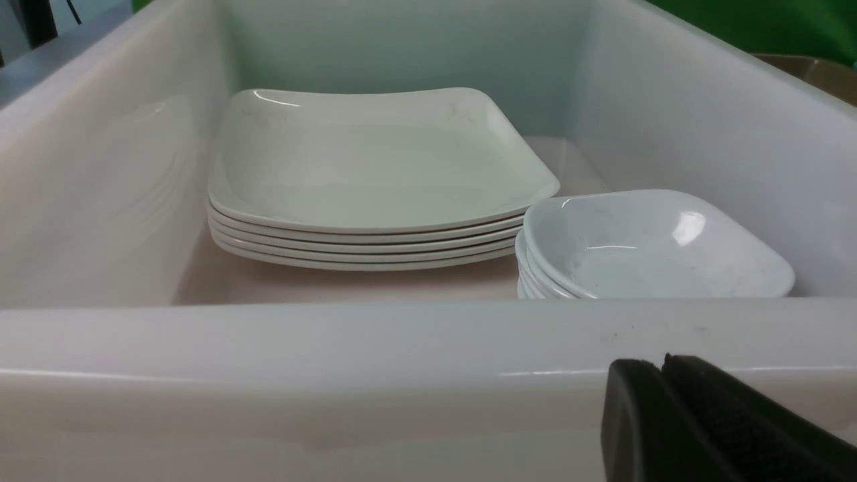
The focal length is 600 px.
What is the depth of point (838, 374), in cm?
12.7
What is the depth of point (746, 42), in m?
0.61
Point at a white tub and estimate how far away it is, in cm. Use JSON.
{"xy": [400, 389], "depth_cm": 11.9}
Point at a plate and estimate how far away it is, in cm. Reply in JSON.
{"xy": [409, 161], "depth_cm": 46.5}
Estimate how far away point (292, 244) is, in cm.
33.6
